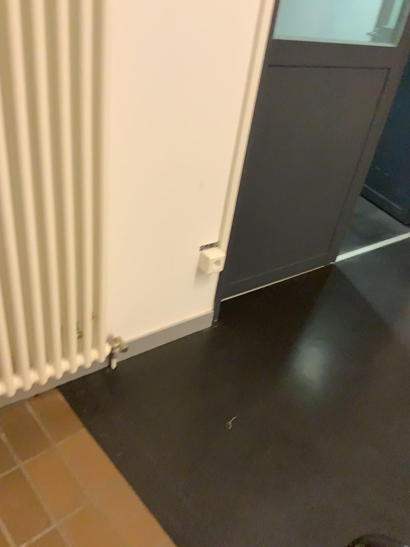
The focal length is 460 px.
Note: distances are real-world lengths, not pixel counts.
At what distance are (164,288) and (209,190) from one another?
1.25ft

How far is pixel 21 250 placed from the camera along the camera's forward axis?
43.9 inches

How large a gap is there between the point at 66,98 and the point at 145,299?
2.48 feet

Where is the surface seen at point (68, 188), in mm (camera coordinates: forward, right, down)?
(1084, -327, -199)

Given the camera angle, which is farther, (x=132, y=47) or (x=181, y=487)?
(x=181, y=487)

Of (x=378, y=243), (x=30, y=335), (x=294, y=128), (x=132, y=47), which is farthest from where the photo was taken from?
(x=378, y=243)

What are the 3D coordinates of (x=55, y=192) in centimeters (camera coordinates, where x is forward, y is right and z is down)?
(110, -36, -19)

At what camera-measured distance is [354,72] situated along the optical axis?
5.71 ft

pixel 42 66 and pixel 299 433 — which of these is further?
pixel 299 433

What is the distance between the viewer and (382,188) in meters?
3.12

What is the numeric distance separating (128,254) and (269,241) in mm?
783

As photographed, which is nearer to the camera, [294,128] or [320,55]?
[320,55]

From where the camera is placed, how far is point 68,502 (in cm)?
119

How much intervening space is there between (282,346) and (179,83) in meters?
1.07

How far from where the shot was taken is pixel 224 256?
166 centimetres

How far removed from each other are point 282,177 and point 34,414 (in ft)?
4.05

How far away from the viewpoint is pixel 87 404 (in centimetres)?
146

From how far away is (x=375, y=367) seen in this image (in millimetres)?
1798

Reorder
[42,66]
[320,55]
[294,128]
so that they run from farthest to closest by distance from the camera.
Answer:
1. [294,128]
2. [320,55]
3. [42,66]

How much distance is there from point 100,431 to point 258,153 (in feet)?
3.56

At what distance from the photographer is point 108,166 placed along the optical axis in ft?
3.86

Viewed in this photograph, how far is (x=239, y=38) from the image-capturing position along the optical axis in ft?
4.06

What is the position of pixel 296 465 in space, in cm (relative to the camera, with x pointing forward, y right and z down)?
(138, 27, 58)
